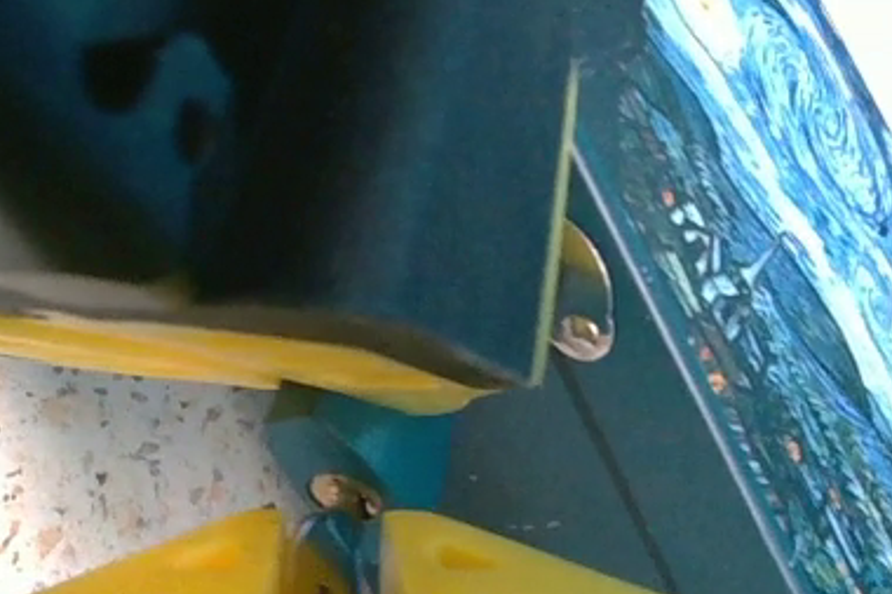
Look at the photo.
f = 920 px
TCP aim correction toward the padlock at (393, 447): 6 mm to the right, then 7 mm up
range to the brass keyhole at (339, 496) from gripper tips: 7 mm
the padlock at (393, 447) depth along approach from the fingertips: 7 mm
